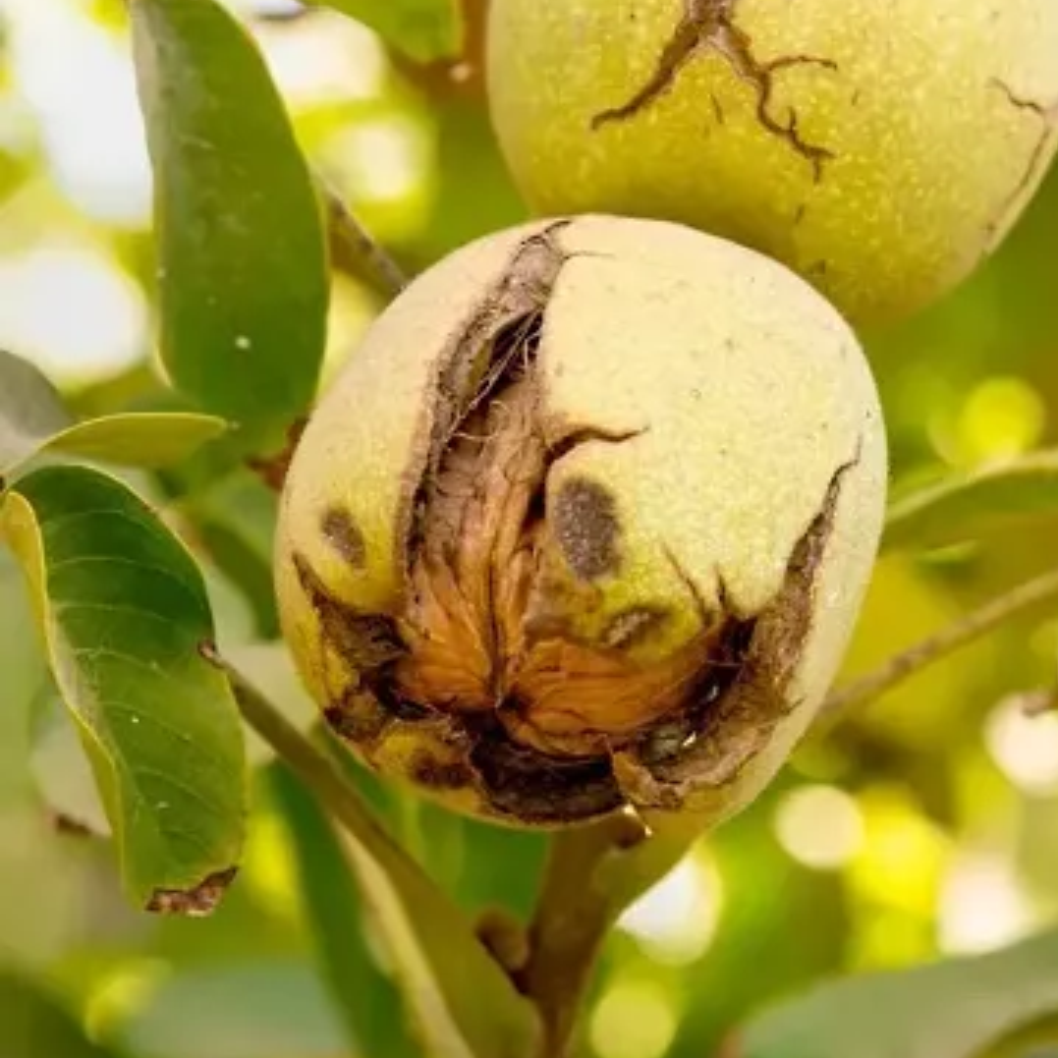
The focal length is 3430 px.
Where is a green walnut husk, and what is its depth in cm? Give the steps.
Pixel: (584, 526)
Endpoints: (378, 767), (791, 278)
Apparent size = √((791 − 378)² + (767 − 278)²) = 640 px
True size ≈ 4.7 cm
Depth = focal length × true size ÷ apparent size = 3430 × 4.7 ÷ 640 = 25.2 cm
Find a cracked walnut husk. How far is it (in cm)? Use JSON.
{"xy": [785, 13], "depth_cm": 28.5}
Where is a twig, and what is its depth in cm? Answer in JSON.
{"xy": [947, 643], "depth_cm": 30.9}
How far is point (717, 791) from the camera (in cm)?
25.3
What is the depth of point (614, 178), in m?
0.291
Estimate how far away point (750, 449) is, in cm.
25.2
